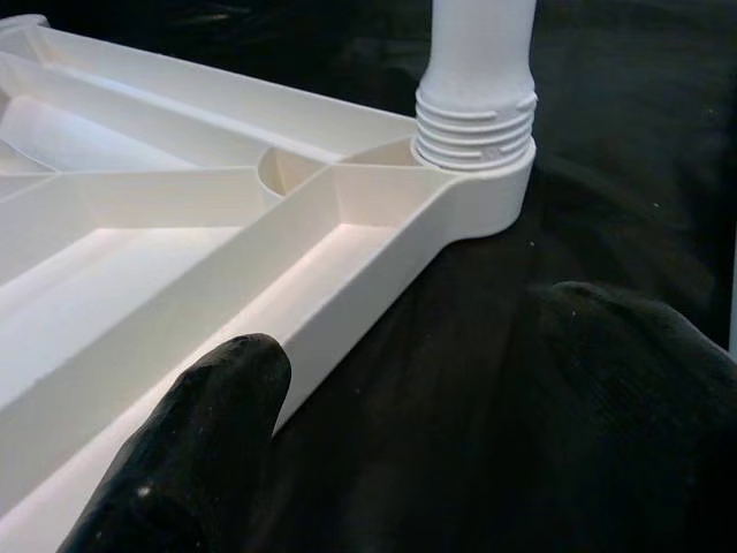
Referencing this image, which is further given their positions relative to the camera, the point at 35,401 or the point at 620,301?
the point at 35,401

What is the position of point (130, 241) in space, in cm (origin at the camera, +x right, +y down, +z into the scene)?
(-11.5, -1.5, 22.5)

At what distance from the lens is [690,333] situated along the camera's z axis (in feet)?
0.232

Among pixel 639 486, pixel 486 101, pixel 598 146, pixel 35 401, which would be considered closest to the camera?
pixel 639 486

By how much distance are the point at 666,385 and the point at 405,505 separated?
0.286 feet

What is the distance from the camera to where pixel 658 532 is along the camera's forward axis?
0.067m

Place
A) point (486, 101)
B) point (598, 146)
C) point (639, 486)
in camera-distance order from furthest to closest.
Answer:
1. point (598, 146)
2. point (486, 101)
3. point (639, 486)

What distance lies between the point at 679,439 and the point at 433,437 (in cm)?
8.9

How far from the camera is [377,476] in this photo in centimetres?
13.6

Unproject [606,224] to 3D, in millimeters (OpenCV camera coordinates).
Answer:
(107, -21, 209)

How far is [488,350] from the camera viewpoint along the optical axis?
165 mm

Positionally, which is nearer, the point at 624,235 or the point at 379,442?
the point at 379,442

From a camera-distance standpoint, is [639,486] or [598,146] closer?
[639,486]

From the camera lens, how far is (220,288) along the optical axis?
0.566ft

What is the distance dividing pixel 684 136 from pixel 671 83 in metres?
0.081

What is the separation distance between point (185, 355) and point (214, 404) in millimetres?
104

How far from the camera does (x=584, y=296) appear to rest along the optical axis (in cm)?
9.0

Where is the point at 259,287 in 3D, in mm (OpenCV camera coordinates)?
(-45, 7, 190)

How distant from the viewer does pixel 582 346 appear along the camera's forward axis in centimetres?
8.6

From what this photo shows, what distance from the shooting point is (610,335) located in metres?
0.079

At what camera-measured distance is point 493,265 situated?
198 millimetres

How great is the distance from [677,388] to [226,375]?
0.067 m

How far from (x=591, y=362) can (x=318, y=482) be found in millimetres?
89
